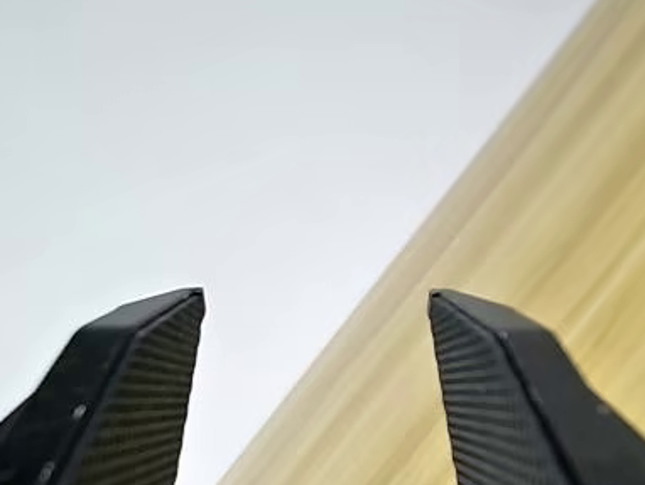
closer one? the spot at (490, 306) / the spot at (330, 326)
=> the spot at (490, 306)
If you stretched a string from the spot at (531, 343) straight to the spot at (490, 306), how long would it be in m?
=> 0.015 m
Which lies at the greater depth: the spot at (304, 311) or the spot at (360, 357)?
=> the spot at (304, 311)
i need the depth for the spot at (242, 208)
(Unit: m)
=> 0.635 m
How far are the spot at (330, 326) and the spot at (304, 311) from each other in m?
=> 0.039 m
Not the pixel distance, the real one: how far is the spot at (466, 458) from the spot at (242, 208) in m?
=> 0.571 m
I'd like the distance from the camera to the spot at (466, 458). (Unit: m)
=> 0.083 m
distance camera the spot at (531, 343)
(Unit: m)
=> 0.072 m
